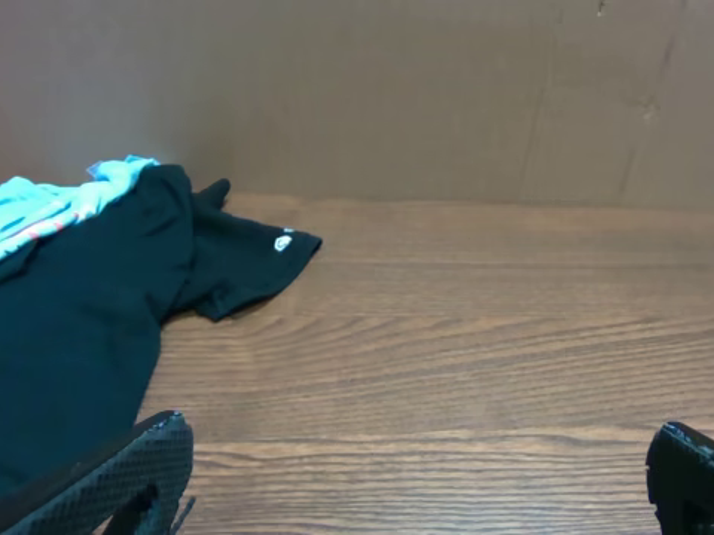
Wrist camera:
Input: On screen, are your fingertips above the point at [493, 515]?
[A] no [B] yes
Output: B
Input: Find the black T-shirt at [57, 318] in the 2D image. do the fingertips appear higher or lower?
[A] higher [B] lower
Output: B
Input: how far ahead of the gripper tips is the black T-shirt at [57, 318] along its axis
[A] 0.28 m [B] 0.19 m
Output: B
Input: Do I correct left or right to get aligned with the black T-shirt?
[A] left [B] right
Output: A
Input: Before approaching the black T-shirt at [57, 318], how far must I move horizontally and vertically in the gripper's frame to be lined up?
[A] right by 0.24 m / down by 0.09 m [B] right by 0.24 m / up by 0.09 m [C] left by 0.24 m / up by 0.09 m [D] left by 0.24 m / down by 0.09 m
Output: D
